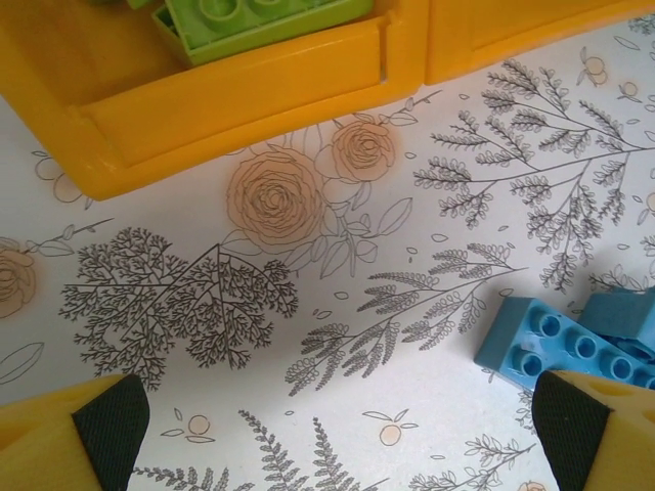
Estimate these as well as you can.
Query: Is the separation between the spot at 609,364 and the camera under 20 cm?
Options: Yes | No
Result: Yes
Query: Give the depth of the spot at 95,168 relative to the camera.
Options: 12 cm | 6 cm | 23 cm
Result: 12 cm
Query: Give the 3D distance separating the spot at 178,430 and the spot at 501,456.
Options: 6 cm | 26 cm | 13 cm | 51 cm
Result: 13 cm
Query: From the camera, how far is the spot at 150,231?
Options: 15 cm | 24 cm | 56 cm | 36 cm
Result: 15 cm
